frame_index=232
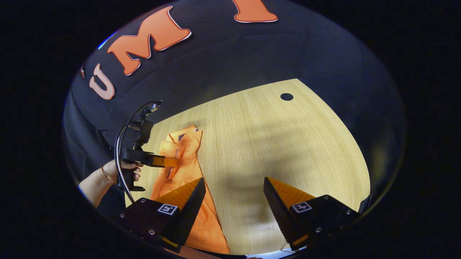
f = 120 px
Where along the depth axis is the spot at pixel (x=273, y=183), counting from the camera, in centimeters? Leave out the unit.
11.9
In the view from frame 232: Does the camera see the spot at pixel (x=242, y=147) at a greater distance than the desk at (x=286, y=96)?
No
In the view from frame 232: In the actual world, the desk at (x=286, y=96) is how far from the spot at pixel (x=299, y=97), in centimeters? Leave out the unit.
5.4
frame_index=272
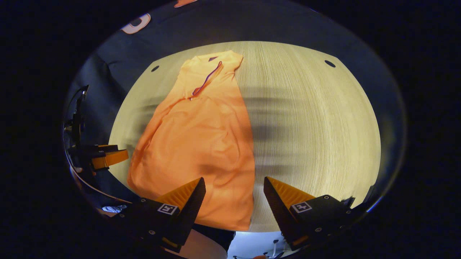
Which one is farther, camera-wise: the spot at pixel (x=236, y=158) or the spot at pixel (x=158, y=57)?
spot at pixel (x=158, y=57)
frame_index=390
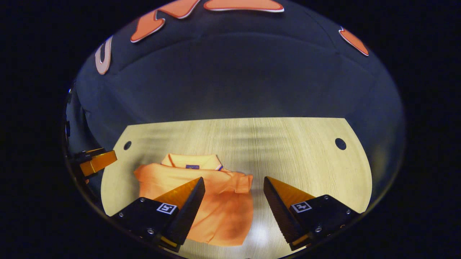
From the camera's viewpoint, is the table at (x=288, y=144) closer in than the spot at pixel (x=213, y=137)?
Yes
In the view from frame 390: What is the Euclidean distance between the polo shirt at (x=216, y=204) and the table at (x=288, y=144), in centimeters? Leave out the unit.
25.9
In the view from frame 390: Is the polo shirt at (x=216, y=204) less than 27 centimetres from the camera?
Yes
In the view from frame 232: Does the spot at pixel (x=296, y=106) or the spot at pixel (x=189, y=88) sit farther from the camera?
spot at pixel (x=189, y=88)
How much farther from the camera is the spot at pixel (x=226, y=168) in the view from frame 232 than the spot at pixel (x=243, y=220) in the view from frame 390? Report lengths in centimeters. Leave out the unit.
13.9
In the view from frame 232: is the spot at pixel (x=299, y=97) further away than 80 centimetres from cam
No
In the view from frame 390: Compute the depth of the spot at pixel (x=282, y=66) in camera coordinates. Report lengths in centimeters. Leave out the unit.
20.7
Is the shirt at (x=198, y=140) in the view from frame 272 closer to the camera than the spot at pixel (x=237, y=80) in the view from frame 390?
Yes
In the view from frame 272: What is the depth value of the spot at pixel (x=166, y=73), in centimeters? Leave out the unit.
37.0
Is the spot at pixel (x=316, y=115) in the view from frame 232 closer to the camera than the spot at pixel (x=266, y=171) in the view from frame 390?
No
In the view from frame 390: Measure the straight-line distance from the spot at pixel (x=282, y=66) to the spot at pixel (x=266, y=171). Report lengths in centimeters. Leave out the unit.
28.1
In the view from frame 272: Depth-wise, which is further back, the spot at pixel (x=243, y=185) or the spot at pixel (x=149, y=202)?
spot at pixel (x=243, y=185)
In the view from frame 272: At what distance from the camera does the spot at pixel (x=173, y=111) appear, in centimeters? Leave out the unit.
25.3
